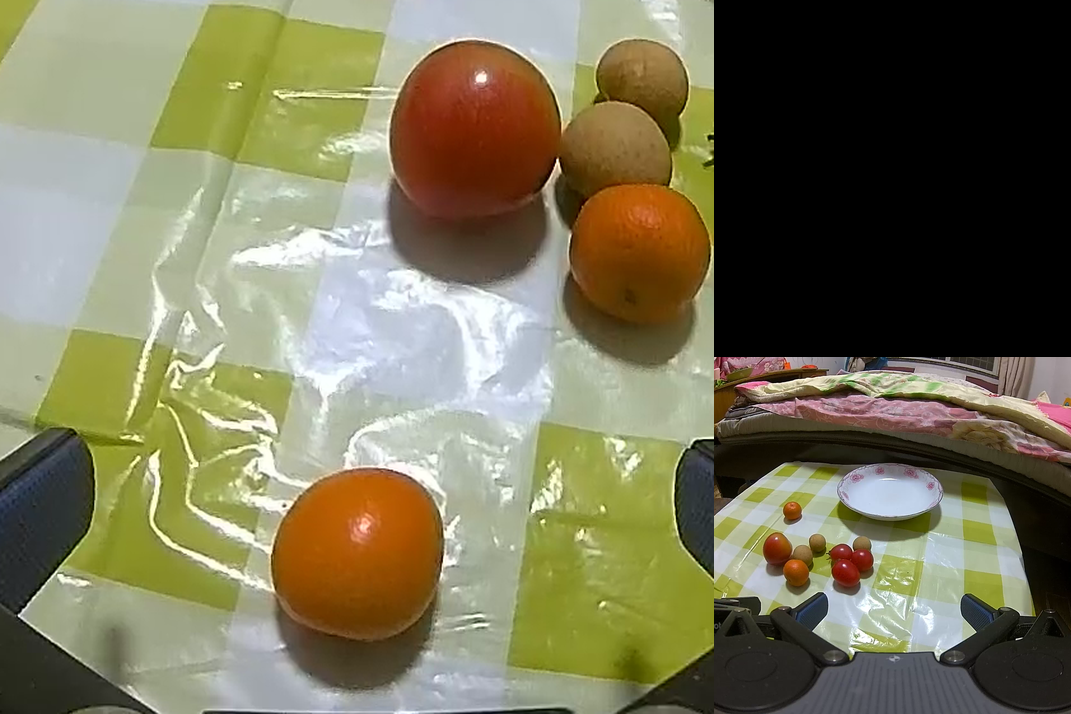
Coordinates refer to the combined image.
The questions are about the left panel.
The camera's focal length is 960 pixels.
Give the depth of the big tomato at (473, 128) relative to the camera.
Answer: 21.2cm
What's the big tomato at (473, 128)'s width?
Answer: 4.1cm
